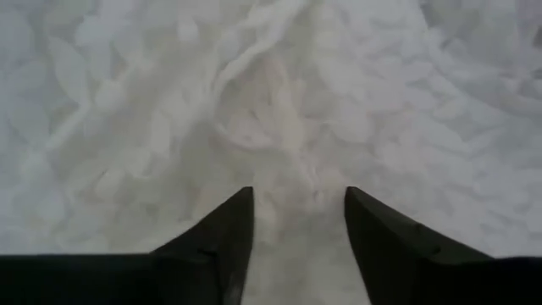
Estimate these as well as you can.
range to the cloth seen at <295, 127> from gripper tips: 4.1 centimeters
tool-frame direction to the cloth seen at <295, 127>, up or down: up
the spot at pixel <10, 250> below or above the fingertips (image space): below
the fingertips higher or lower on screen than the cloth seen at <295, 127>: lower
